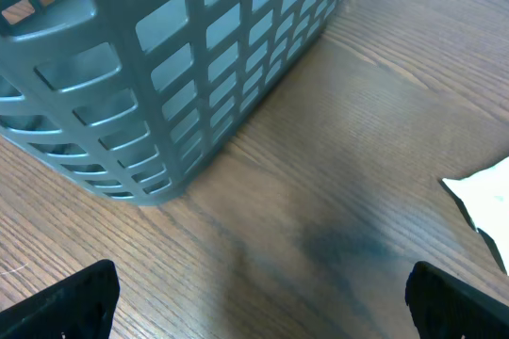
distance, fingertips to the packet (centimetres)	25.5
